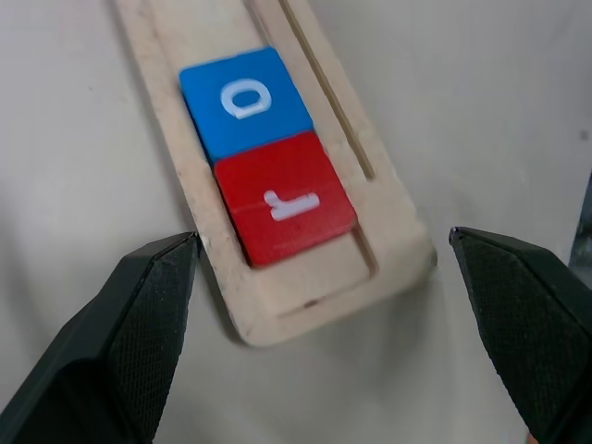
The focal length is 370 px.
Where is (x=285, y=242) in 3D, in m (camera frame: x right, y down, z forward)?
(-0.003, 0.005, 0.093)

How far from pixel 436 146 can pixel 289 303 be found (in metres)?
0.07

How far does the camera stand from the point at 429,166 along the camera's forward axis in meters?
0.11

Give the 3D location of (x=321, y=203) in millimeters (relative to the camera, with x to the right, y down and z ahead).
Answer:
(6, -5, 97)

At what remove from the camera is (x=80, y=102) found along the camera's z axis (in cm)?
11.0

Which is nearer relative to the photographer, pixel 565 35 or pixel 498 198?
pixel 498 198

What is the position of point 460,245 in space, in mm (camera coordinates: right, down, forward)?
(42, 6, 94)

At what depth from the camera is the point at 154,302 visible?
0.07 metres

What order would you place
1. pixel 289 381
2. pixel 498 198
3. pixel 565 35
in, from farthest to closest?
pixel 565 35, pixel 498 198, pixel 289 381

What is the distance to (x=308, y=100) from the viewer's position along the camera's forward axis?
0.379 ft

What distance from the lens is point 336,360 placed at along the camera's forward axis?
0.318 ft

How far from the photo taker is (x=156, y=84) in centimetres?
10.9

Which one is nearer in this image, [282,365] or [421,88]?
[282,365]

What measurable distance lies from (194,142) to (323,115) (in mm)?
41

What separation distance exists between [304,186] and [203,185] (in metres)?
0.03

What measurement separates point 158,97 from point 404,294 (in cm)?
9.2

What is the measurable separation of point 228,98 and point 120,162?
0.04m

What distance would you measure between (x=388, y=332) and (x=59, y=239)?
0.09m

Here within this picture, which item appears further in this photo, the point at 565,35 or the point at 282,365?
the point at 565,35

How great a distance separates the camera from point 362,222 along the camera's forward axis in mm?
106

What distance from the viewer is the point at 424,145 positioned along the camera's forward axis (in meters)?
0.12

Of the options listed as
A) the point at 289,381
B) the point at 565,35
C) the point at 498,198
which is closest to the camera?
the point at 289,381

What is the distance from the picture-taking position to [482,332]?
0.09 metres
